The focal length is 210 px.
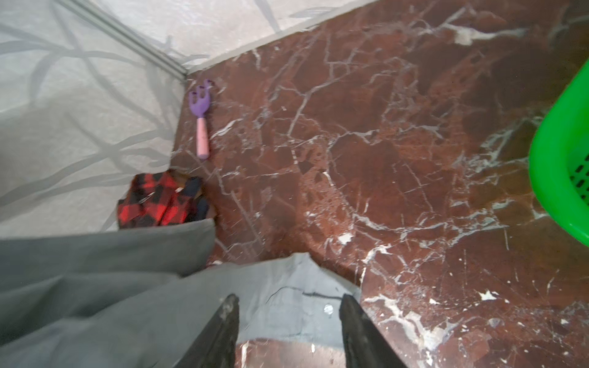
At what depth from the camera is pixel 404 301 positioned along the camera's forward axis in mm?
254

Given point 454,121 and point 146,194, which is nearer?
point 454,121

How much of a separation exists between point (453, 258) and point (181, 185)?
54.8cm

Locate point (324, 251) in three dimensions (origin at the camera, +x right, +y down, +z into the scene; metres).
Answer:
(0.058, 0.094, 0.318)

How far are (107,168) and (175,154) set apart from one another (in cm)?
17.3

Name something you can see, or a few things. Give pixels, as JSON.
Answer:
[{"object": "grey shirt", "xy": [127, 287]}]

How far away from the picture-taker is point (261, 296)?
0.965ft

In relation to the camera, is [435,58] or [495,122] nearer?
[495,122]

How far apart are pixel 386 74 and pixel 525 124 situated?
0.170 m

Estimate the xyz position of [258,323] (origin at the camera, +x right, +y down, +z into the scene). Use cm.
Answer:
(-4.0, 18.2, 29.1)

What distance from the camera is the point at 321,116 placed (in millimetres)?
361

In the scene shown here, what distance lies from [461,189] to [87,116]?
785 mm

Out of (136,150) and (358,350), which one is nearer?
(358,350)

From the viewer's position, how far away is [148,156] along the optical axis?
64.6 cm

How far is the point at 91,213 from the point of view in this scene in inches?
21.47

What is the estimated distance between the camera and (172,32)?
0.543 metres

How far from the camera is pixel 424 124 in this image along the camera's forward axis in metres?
0.275

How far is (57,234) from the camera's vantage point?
1.635 feet
